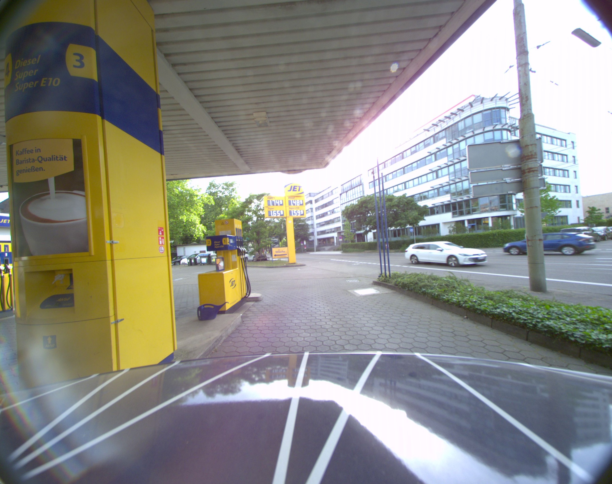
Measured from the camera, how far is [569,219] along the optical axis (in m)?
43.6

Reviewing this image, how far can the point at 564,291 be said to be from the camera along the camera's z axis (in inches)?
266

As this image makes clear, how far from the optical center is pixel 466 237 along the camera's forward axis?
85.1 feet

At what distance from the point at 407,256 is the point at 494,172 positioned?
991 centimetres

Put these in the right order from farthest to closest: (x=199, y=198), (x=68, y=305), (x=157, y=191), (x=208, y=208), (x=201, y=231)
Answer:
1. (x=208, y=208)
2. (x=199, y=198)
3. (x=201, y=231)
4. (x=157, y=191)
5. (x=68, y=305)

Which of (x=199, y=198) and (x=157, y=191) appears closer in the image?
(x=157, y=191)

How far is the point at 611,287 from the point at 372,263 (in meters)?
12.5

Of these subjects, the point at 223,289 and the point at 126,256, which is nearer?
the point at 126,256

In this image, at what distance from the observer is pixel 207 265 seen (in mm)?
27058

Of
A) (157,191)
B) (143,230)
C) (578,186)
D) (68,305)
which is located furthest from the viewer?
(578,186)

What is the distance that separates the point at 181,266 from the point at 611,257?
37337 millimetres

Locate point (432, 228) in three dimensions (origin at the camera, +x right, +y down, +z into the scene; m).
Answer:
(25.80, -3.34, 44.16)

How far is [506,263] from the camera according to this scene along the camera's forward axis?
42.5ft

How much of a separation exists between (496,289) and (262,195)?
23596mm

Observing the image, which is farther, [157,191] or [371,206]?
[371,206]

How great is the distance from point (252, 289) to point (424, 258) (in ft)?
36.8

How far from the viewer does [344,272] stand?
14.6 m

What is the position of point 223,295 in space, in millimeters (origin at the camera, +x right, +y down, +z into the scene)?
(-1820, 1112, 4699)

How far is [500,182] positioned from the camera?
6230 mm

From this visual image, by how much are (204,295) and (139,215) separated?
8.67ft

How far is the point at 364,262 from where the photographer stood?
20.3 metres

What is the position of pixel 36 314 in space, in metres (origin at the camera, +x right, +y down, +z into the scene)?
(-2.45, 0.64, 1.95)

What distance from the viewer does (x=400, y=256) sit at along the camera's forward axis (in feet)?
53.5
